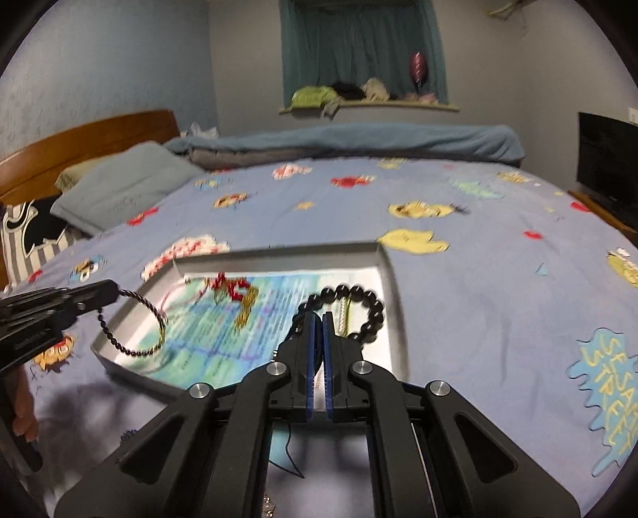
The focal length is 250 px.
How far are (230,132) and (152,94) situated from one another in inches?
40.26

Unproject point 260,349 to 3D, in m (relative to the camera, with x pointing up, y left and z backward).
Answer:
(-0.079, 0.049, -0.205)

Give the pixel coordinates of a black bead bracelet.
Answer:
(359, 307)

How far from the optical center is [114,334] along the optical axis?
0.202 meters

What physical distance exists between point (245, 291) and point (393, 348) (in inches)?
7.16

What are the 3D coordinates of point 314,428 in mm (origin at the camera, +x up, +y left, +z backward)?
(-110, 1, -133)

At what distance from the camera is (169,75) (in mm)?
1256

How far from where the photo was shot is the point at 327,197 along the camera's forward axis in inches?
21.75

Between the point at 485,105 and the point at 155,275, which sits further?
the point at 485,105

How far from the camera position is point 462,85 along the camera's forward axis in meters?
1.443

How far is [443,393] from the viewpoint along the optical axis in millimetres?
62

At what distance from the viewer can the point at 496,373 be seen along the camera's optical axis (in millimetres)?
135

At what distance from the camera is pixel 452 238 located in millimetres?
320

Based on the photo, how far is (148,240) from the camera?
47.1 centimetres

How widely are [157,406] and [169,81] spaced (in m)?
2.163

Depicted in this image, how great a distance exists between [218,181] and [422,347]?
894mm

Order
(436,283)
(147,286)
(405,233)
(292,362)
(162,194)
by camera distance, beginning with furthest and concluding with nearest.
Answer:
(162,194)
(405,233)
(147,286)
(436,283)
(292,362)

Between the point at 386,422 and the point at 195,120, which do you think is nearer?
the point at 386,422
